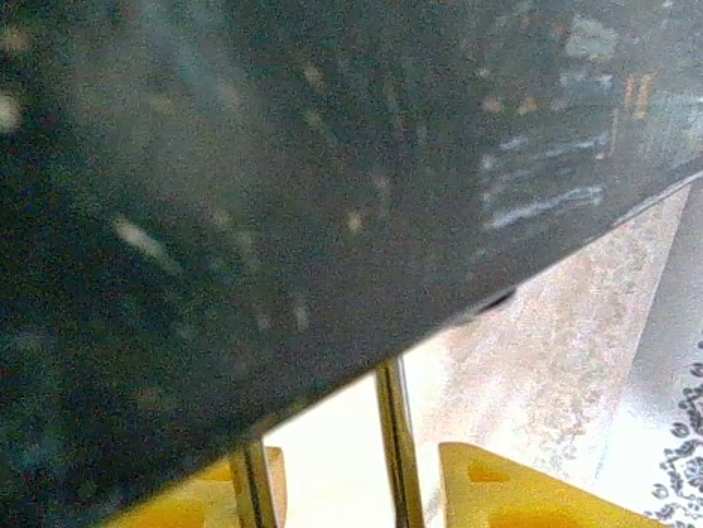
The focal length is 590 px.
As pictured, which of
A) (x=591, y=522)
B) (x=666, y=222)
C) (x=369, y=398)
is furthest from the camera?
(x=666, y=222)

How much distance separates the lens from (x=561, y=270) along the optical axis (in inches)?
12.32

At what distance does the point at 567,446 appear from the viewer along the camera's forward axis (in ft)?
1.360

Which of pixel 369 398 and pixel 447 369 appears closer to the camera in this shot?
pixel 369 398

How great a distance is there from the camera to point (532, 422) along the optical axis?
1.111 feet

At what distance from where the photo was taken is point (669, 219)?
49.2 cm

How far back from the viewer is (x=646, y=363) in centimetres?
58.3

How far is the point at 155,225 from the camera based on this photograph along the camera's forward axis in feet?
0.134

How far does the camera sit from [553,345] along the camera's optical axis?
335mm

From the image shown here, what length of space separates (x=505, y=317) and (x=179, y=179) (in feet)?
0.798

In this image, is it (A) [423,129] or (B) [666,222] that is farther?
(B) [666,222]

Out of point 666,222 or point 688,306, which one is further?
point 688,306

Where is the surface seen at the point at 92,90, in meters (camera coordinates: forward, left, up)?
(0.036, 0.016, 0.011)

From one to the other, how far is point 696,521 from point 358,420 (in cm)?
48.3

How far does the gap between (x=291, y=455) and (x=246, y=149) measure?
142 millimetres

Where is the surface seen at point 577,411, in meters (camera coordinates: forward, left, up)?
(0.414, -0.158, -0.103)

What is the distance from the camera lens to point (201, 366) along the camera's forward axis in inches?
1.76

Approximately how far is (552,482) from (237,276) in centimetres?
5.5

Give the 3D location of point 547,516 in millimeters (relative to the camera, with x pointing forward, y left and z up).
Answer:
(72, -24, -31)

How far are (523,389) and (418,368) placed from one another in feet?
0.394

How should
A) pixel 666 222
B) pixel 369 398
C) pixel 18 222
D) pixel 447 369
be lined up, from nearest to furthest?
pixel 18 222 → pixel 369 398 → pixel 447 369 → pixel 666 222

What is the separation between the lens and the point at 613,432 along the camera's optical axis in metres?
0.579
